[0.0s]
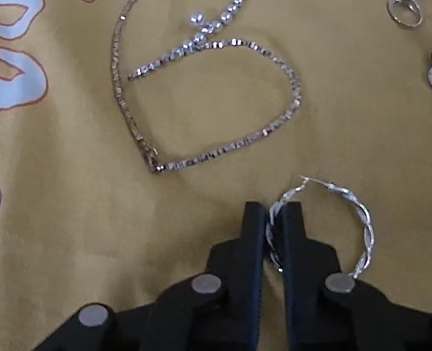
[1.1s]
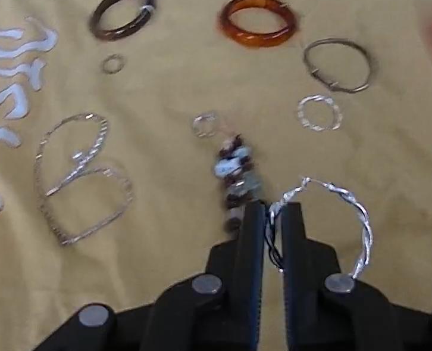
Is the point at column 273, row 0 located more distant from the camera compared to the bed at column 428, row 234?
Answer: yes
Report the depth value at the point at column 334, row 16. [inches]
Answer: 13.5
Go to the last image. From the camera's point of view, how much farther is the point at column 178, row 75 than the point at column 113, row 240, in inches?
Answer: 2.8
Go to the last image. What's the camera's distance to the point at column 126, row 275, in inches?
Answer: 9.2
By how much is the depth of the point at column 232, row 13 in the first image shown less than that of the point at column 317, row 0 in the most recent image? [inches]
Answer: 7.7
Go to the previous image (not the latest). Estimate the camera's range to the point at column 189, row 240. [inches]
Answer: 4.9
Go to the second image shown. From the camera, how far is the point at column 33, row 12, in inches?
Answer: 14.2
